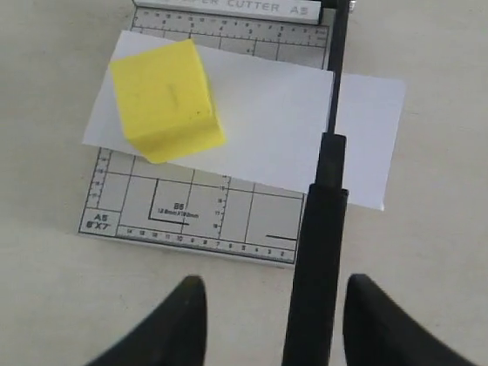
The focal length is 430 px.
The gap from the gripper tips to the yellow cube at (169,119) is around 20 cm.
